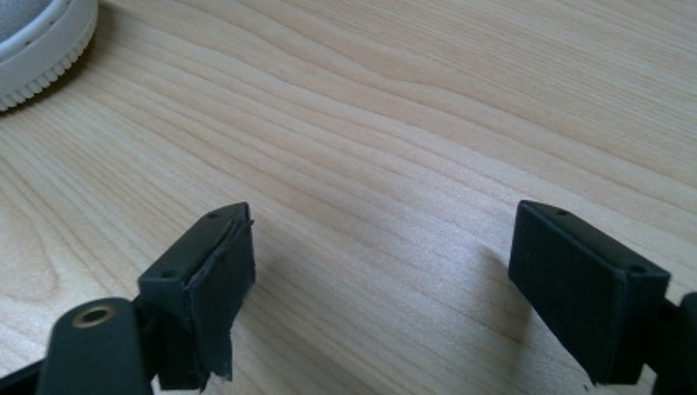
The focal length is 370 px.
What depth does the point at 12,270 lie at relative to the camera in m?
0.105

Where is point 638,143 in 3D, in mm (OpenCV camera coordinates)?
(102, -19, 127)

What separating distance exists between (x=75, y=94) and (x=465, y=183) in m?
0.147

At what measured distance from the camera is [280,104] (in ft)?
0.449

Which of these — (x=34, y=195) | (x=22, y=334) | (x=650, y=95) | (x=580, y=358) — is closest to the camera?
(x=580, y=358)

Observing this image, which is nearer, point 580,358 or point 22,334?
point 580,358

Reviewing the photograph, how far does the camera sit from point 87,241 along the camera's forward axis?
0.359 feet

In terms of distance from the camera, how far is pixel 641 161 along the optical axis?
0.405 feet

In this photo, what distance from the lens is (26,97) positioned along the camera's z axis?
0.432ft

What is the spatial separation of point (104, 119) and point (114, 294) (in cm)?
6.8

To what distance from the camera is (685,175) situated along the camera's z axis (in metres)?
0.121

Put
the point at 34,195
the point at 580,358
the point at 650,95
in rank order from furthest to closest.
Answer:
the point at 650,95
the point at 34,195
the point at 580,358

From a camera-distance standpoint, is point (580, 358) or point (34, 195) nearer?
point (580, 358)

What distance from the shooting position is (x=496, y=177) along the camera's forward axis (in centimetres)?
12.0

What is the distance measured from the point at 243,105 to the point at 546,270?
11.2 cm

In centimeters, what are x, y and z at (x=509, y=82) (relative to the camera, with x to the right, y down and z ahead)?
(6.3, -4.5, 14.3)

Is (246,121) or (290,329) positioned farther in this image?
(246,121)

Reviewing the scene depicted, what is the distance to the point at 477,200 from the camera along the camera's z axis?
11.6cm

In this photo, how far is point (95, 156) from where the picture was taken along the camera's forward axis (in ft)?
0.411

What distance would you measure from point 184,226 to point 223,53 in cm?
7.9

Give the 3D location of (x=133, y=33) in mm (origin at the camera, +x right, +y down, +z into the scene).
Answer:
(-92, -71, 158)

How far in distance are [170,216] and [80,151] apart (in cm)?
4.5

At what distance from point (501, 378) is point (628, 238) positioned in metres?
0.060
